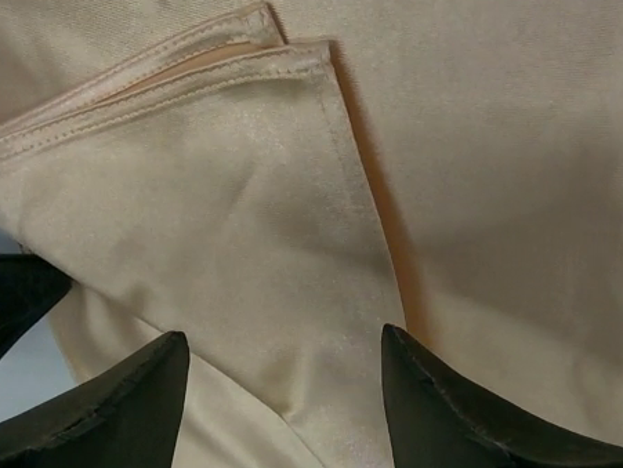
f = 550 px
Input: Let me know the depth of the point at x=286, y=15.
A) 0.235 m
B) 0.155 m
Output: B) 0.155 m
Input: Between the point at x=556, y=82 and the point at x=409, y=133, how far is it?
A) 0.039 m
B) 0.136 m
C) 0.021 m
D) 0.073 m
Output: A) 0.039 m
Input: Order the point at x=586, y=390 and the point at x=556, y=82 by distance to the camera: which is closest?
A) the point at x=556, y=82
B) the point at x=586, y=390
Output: A) the point at x=556, y=82
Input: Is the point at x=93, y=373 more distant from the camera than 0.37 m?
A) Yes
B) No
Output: B) No
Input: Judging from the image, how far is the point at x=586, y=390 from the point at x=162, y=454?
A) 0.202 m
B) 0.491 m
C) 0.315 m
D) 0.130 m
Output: D) 0.130 m
